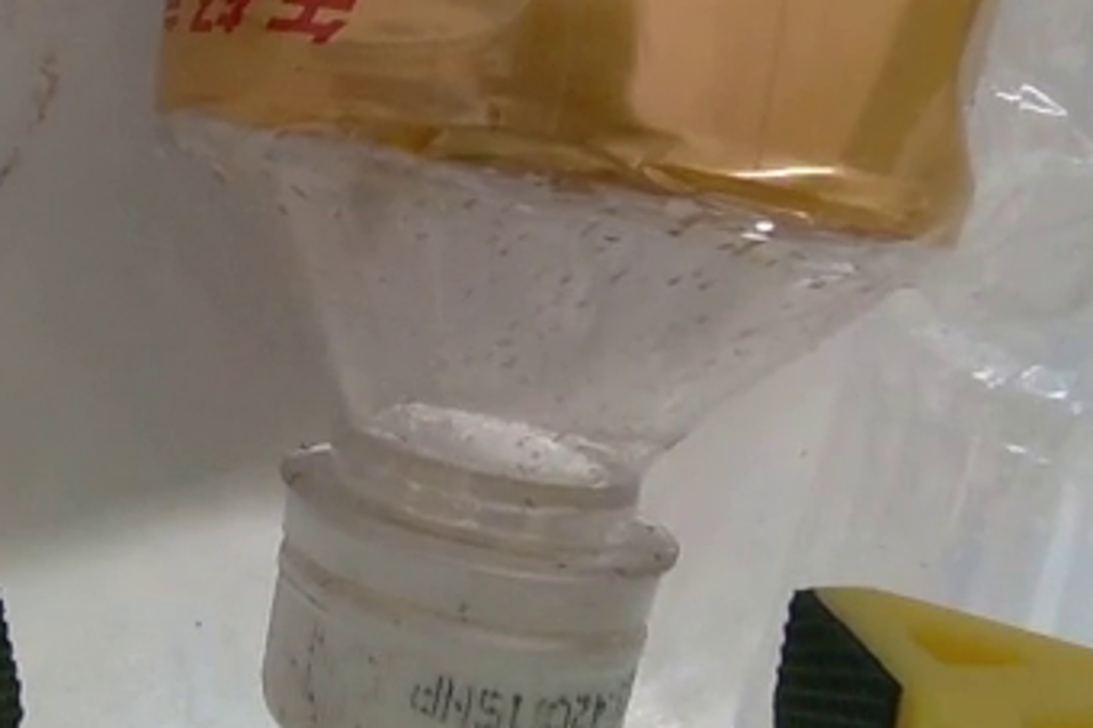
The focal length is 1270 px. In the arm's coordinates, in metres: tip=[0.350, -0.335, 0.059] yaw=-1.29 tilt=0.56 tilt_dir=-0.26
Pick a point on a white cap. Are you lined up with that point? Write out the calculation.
White cap: at (450, 668)
Where the gripper would land: (391, 653)
Offset right in the image ≈ 0.002 m
Offset up in the image ≈ 0.000 m
Image right, in the arm's axes = (cos(yaw), sin(yaw)) = (cos(-1.29), sin(-1.29)) = (0.277, -0.961)
Image up, in the arm's axes = (-sin(yaw), cos(yaw)) = (0.961, 0.277)
Move = offset right * image right + offset up * image up = 0.002 * (0.277, -0.961) + 0.000 * (0.961, 0.277) = (0.001, -0.002) m
Target = tip + move = (0.350, -0.335) + (0.001, -0.002) = (0.351, -0.337) m
Length of the move = sqrt(0.001^2 + (-0.002)^2) = 0.002 m
Lined up (within 0.02 m)? 0.002 < 0.02, so yes
